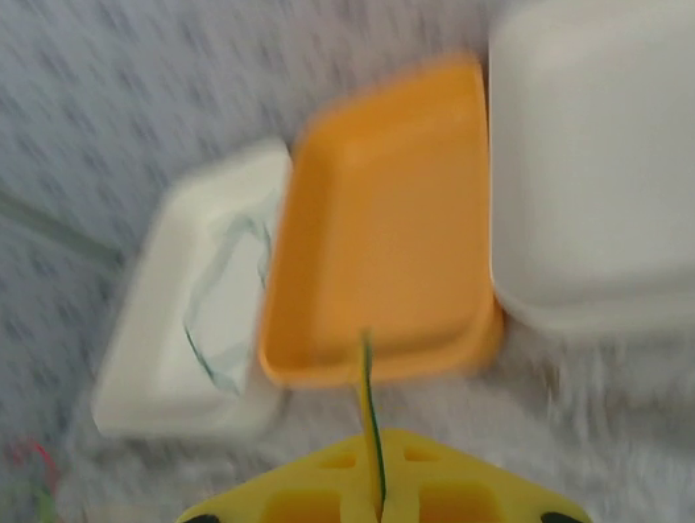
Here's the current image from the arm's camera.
distance from camera to point (182, 408)?
64.9 centimeters
Check if point (576, 242) is closer to camera than point (670, 293). True or false?
false
Depth to point (57, 132), please.
73.5 centimeters
What depth would a depth sensor at the camera report for point (65, 287)?
91.7 centimeters
Measure how far point (670, 293) and point (679, 439) are from each other.
10.8 centimeters
Between point (83, 221) and point (679, 439), what's closest to the camera?
point (679, 439)
